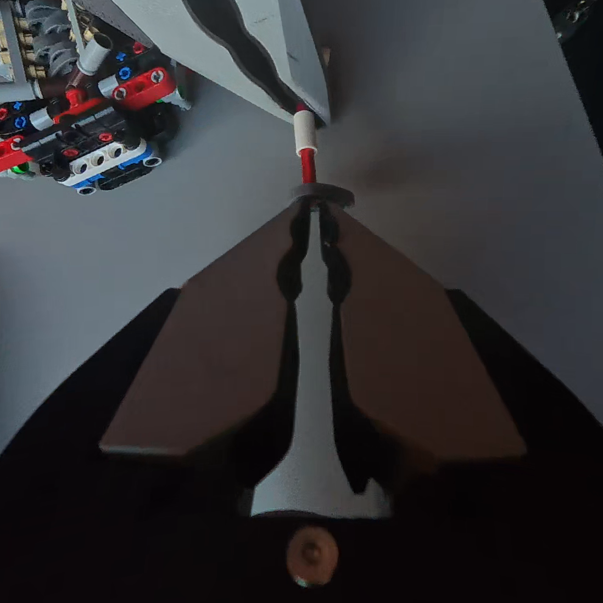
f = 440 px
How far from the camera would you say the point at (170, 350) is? approx. 8.4cm
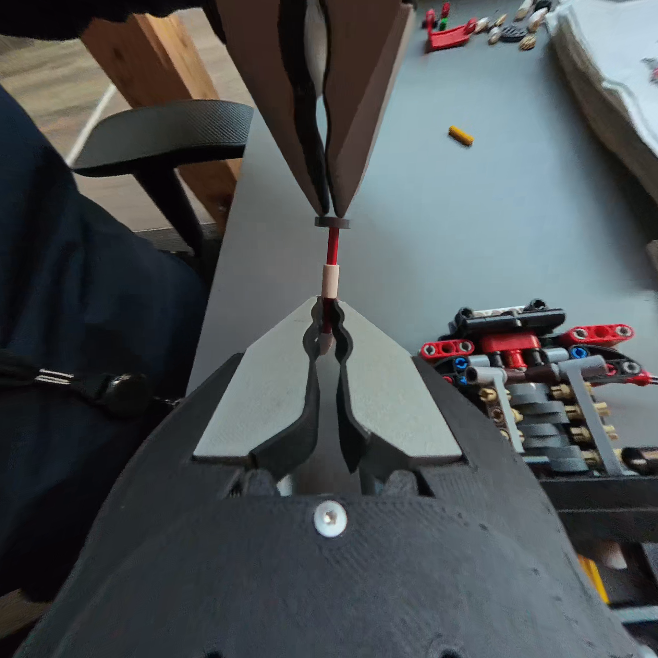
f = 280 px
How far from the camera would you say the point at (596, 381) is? approx. 12.0cm
